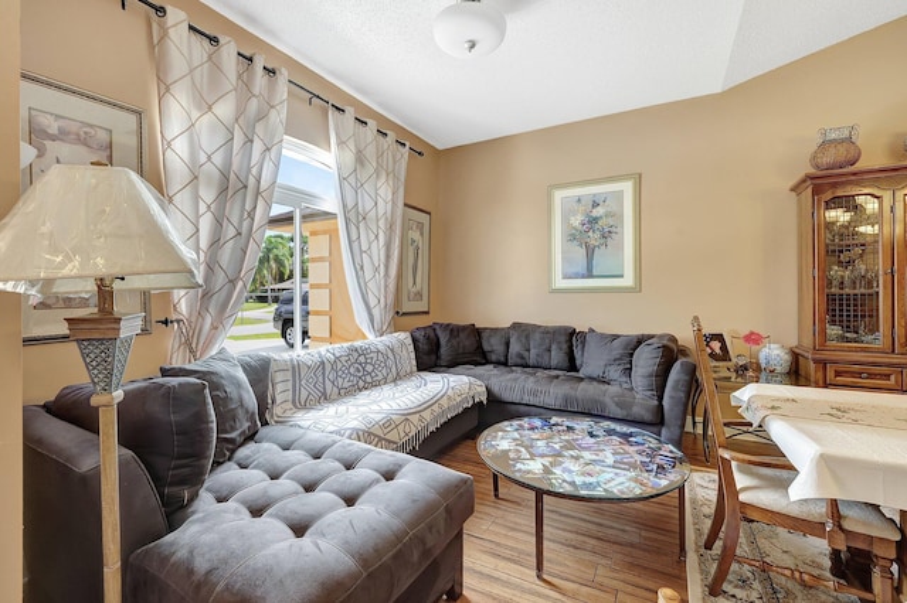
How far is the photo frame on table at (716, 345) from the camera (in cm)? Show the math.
Edges: (712, 332), (721, 362)
Physical size: about 25.1 cm
Size in the image = sqrt((721 - 712)^2 + (362 - 332)^2) = 31 px
Focal length: about 380 px
Distance = focal length * physical size / size in the image = 380 * 25.1 / 31 = 307.7 cm
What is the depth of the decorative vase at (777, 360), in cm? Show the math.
Edges: (758, 358), (792, 358)
Physical size: about 24.6 cm
Size in the image = 792 - 758 = 34 px
Distance = focal length * physical size / size in the image = 380 * 24.6 / 34 = 274.9 cm
